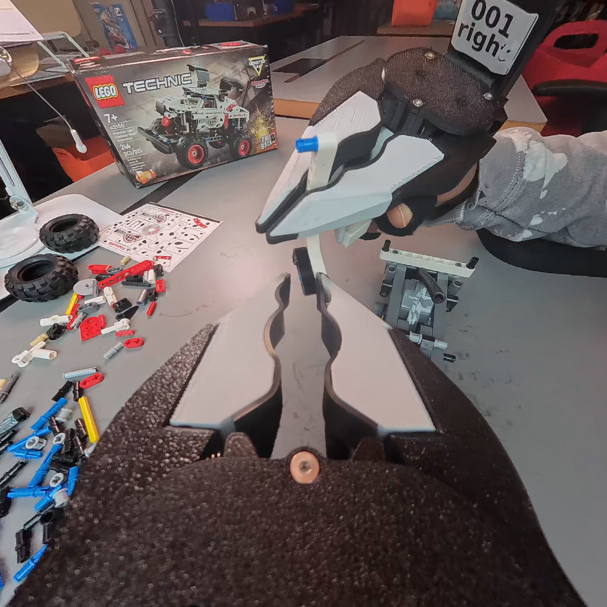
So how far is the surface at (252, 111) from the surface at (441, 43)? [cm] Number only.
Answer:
122.8
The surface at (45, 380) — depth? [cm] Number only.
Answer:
20.9
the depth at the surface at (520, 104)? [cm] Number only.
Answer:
54.3
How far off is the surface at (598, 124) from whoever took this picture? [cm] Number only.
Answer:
61.1
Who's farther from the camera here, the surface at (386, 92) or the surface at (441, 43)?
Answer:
surface at (441, 43)
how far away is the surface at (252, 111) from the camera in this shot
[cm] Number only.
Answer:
42.7
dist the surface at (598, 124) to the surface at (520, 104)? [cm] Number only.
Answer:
25.6
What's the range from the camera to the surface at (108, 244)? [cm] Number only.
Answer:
31.6
